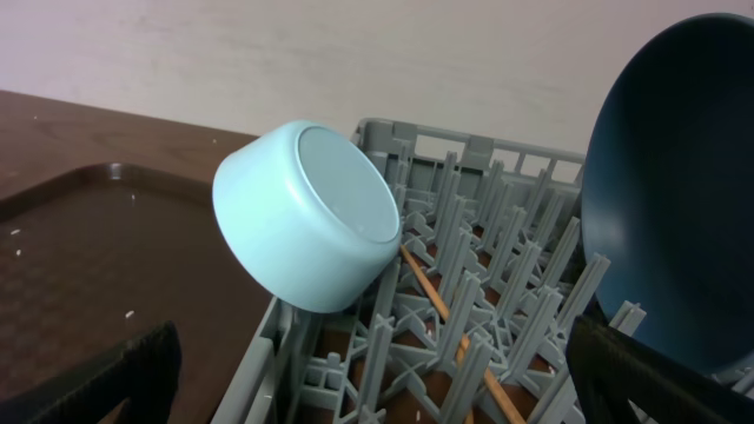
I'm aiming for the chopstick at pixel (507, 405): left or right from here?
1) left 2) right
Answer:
2
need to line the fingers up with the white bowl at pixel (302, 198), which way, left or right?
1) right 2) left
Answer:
2
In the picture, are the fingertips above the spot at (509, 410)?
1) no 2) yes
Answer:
2
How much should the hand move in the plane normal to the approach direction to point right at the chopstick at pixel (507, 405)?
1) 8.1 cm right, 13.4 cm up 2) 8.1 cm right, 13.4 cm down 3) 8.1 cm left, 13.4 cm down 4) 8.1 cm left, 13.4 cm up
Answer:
2
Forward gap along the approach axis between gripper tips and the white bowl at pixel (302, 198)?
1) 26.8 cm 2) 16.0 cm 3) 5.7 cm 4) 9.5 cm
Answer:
4
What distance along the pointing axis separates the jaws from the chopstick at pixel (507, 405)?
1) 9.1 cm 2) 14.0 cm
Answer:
1
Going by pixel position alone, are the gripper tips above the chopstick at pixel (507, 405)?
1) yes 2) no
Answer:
1
